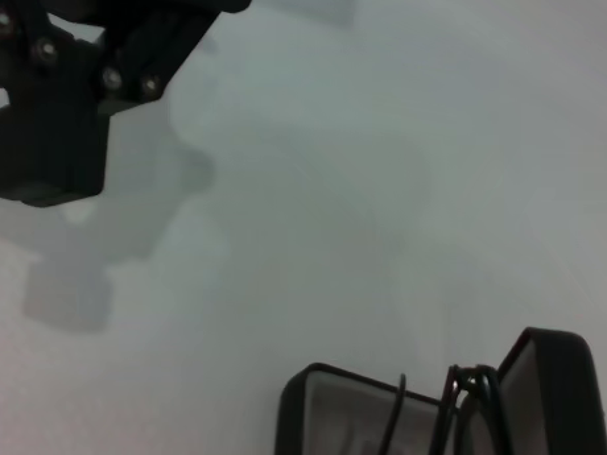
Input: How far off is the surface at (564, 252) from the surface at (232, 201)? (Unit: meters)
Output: around 0.199 meters
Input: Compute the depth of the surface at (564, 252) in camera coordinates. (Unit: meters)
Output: around 0.427 meters
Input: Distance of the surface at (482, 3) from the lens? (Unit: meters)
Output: around 0.507 meters
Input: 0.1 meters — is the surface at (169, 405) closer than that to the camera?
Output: no
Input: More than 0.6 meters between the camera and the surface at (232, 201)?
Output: no
